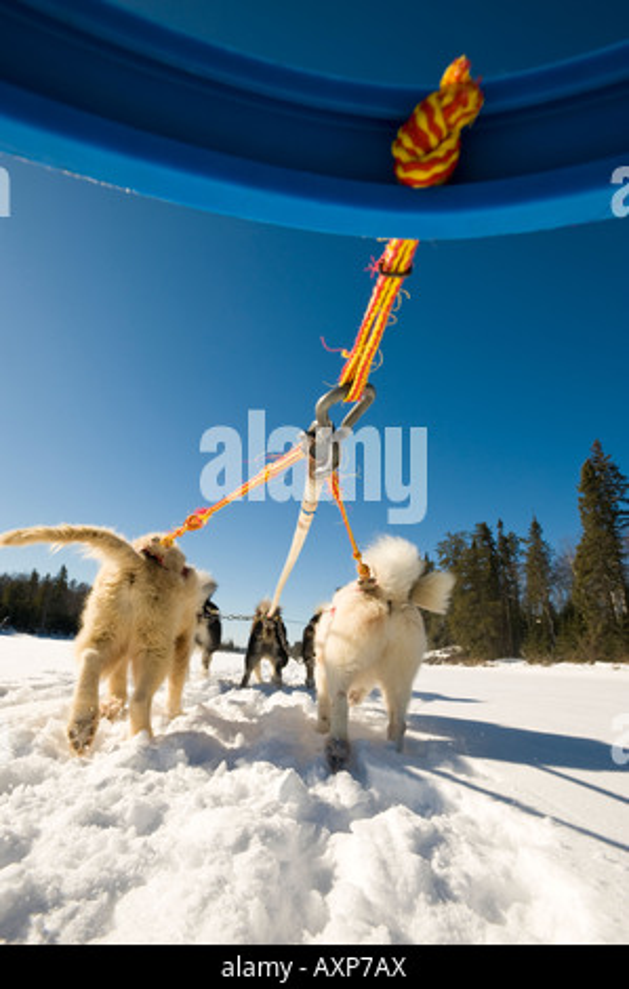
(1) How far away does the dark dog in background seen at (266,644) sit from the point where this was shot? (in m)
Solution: approx. 3.574 m
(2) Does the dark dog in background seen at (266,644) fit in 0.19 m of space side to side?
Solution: no
